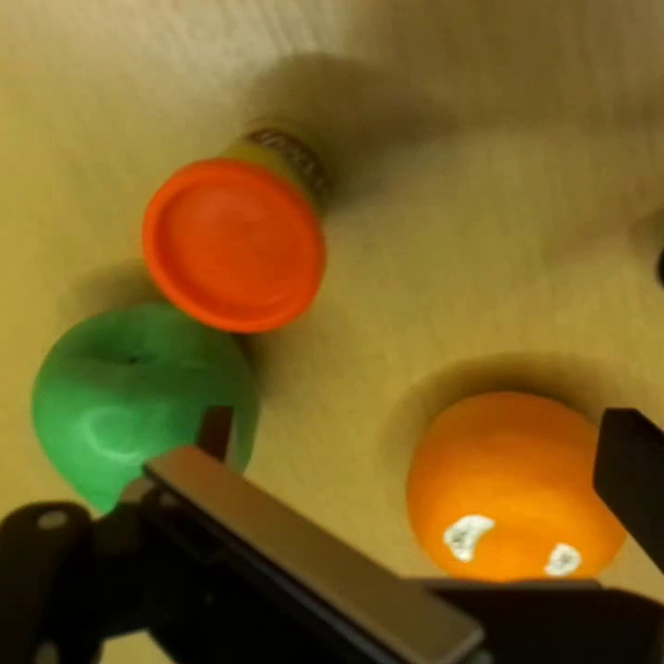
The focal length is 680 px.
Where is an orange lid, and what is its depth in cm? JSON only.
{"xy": [233, 229], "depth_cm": 18.1}
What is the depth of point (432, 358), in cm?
25.5
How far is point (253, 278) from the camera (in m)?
0.19
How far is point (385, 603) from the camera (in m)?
0.08
